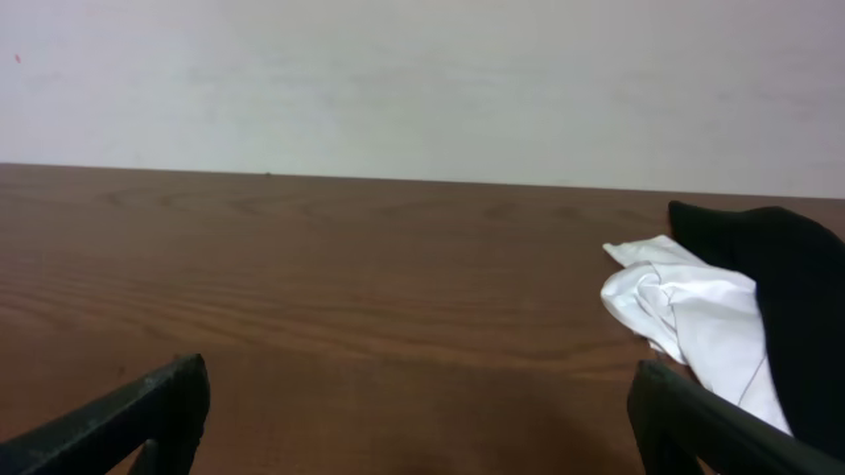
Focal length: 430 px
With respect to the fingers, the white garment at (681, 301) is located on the right.
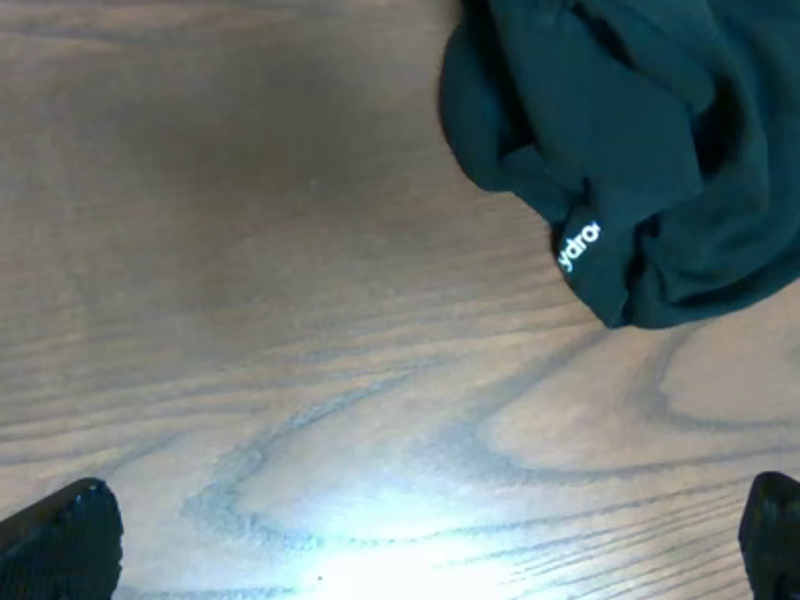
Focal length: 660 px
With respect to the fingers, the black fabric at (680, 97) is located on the right.
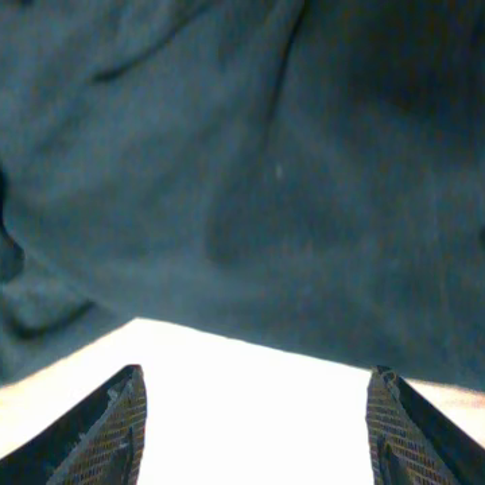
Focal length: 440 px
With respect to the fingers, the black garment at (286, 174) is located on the right.
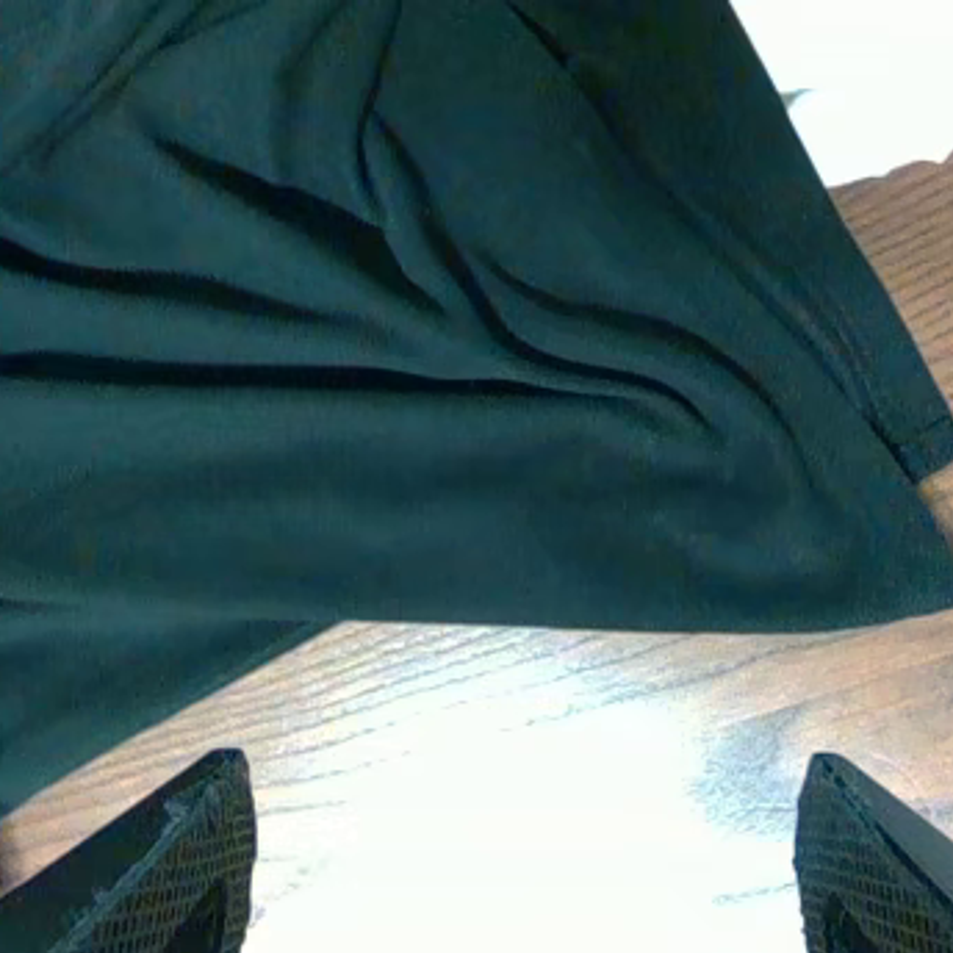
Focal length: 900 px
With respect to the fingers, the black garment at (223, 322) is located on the left.
